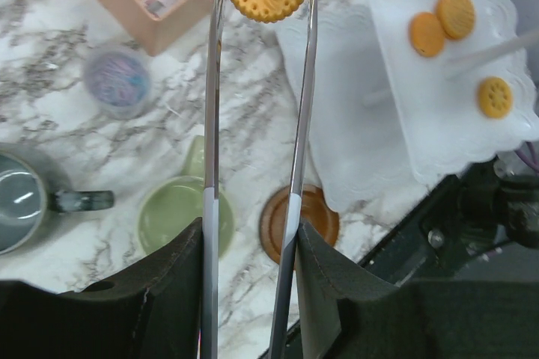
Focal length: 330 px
If this camera image were flipped horizontally once, which side of the grey-blue mug would the round yellow cookie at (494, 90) be on: right or left? Left.
Measured horizontally, which side edge of the photo is a longer distance from the round yellow cookie: left or right? Left.
If you swept your eyes down from the top edge of the picture, which of the grey-blue mug or the round yellow cookie would you come to first? The round yellow cookie.
Would pushing the grey-blue mug toward the gripper mean moving it rightward in the camera's view? Yes.
